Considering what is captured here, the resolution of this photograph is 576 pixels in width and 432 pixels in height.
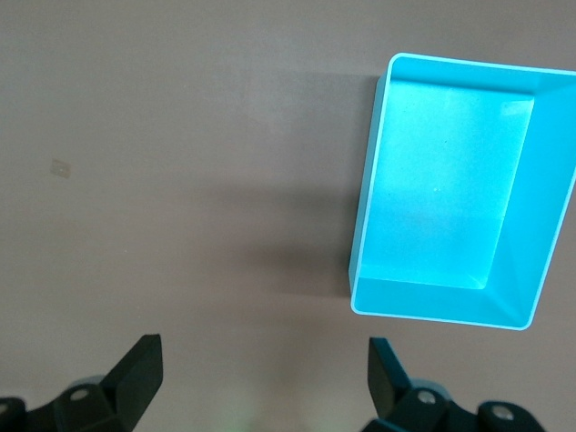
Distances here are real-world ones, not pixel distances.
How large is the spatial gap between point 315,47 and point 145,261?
409 millimetres

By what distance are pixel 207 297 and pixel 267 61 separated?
0.370 metres

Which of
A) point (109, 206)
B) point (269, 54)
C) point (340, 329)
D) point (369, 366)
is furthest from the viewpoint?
point (340, 329)

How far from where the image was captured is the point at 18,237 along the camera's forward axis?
0.556 m

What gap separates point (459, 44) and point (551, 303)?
42.8cm

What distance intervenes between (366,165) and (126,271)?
0.409 m

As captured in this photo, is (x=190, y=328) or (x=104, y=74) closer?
(x=104, y=74)

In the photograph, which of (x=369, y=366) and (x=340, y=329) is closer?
(x=369, y=366)

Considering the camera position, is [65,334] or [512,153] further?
[65,334]

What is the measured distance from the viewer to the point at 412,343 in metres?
0.576

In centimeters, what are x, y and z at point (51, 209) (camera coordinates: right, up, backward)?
(-36.6, 1.0, -54.4)

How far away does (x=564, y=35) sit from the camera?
0.470 m

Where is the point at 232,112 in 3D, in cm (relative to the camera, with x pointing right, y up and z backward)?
(-7.9, 14.8, -50.4)

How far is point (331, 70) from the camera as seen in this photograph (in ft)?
1.601

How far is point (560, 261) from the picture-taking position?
1.767 ft

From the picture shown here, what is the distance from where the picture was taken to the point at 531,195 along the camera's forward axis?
47.7cm

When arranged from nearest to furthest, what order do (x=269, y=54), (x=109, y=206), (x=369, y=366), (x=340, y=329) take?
(x=369, y=366) → (x=269, y=54) → (x=109, y=206) → (x=340, y=329)

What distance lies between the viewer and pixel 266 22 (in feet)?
1.565

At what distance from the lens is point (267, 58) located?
0.487 metres

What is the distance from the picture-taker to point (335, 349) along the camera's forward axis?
583mm

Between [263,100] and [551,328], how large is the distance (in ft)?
1.919

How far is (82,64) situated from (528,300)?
69.3 centimetres

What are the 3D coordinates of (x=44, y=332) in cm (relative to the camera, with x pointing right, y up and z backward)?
(-41.2, -19.7, -59.2)
